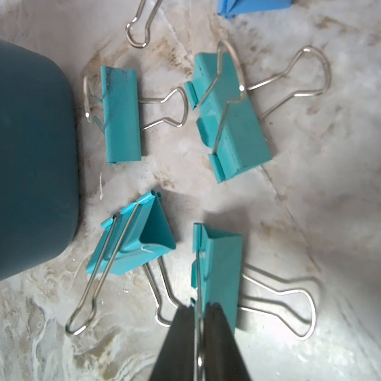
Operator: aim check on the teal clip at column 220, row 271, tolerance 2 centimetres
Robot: yes
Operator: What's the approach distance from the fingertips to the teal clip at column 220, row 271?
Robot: roughly 2.3 centimetres
